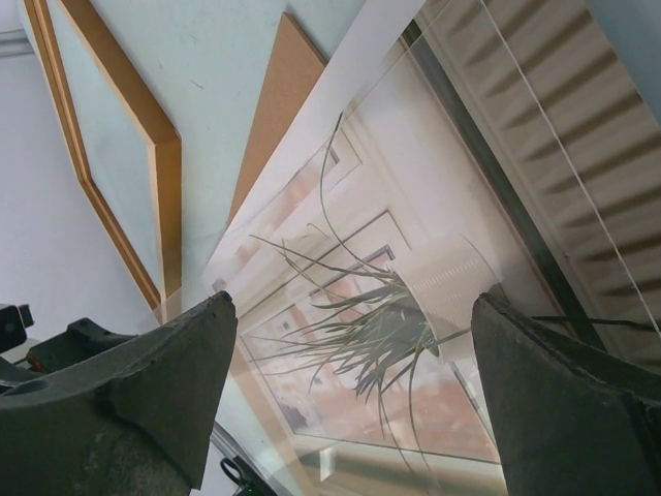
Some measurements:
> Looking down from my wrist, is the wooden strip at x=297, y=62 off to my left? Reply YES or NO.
YES
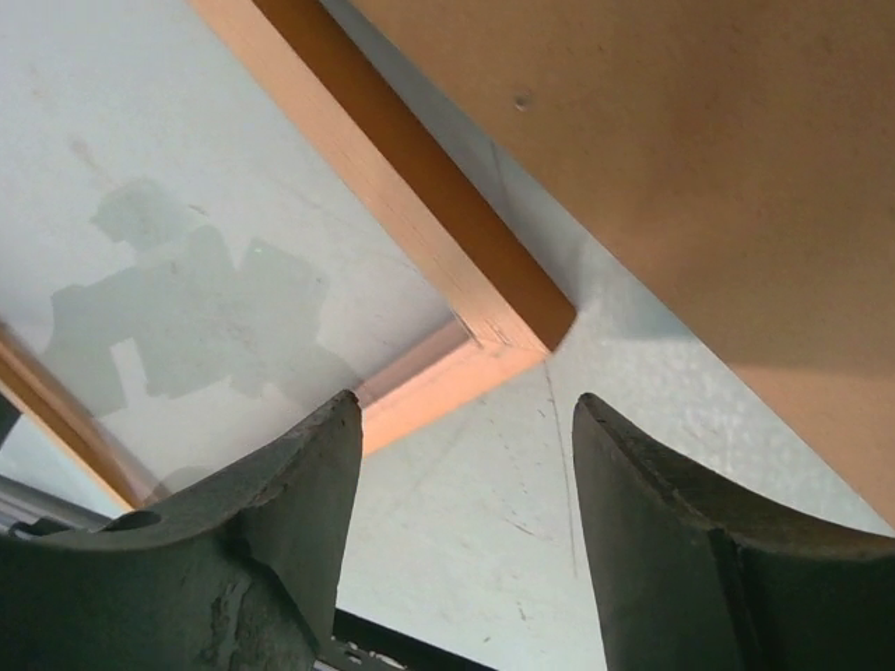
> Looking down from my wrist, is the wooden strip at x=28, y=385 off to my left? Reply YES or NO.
YES
